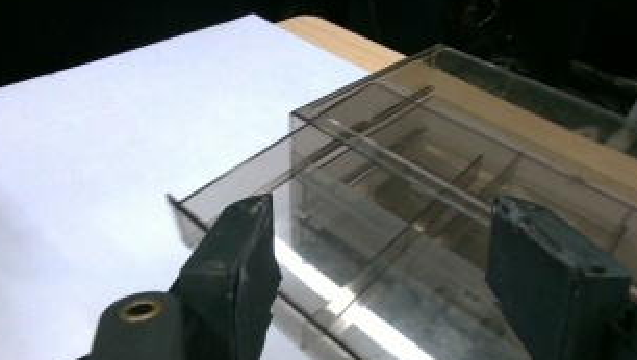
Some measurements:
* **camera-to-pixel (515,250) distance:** 8.2 cm
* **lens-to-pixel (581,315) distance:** 6.6 cm
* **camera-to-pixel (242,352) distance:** 7.3 cm
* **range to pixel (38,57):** 105.5 cm
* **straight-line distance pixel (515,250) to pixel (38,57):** 121.2 cm
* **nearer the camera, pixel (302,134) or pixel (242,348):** pixel (242,348)
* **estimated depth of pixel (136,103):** 41.4 cm
